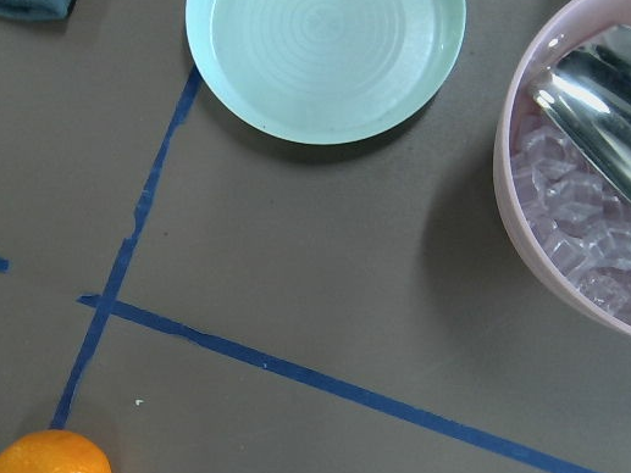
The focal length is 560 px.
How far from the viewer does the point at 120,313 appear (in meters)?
0.36

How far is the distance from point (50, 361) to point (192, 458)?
0.370ft

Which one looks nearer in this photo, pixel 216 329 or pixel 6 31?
pixel 216 329

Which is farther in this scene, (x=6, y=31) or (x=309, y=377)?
(x=6, y=31)

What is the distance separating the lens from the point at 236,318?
1.194 feet

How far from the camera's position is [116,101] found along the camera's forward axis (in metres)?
0.39

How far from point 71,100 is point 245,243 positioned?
16.0cm

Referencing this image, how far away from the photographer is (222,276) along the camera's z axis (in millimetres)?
369

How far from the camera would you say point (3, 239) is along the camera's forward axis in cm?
37.3

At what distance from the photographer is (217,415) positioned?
0.35m

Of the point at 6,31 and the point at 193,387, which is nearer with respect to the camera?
the point at 193,387

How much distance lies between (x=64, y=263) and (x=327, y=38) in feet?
0.77

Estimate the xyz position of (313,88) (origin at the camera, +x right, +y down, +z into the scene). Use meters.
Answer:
(-0.002, -0.101, 0.387)

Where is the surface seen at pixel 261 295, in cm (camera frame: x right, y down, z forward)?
(-3.5, 3.9, 36.7)

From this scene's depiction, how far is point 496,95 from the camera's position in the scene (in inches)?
15.36

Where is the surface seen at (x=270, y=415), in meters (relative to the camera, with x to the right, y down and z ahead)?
(-0.029, 0.114, 0.354)

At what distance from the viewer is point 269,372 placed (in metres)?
0.36

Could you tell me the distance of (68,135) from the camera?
1.262ft

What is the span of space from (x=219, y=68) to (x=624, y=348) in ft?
1.05

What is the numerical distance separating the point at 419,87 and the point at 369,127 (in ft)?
0.14

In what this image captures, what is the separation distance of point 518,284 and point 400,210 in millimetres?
89
